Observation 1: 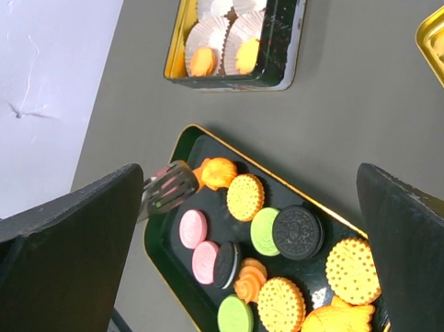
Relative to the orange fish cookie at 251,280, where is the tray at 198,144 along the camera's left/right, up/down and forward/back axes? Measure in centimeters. 7.1 centimeters to the left / 12.2 centimeters up / 12.6 centimeters forward
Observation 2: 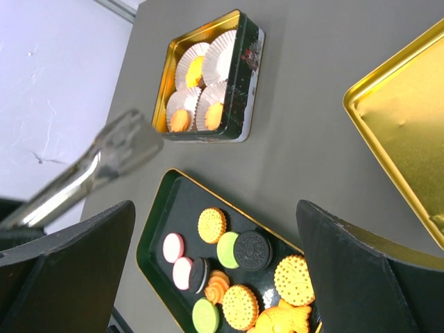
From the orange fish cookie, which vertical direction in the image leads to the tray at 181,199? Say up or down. up
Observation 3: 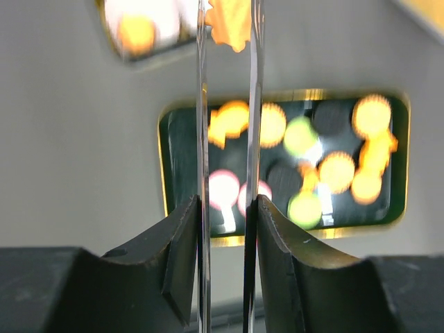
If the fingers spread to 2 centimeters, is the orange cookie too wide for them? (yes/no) yes
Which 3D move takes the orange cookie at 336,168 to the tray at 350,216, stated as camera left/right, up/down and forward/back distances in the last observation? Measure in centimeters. 2.9 centimeters to the right / 6.7 centimeters down / 2.3 centimeters forward
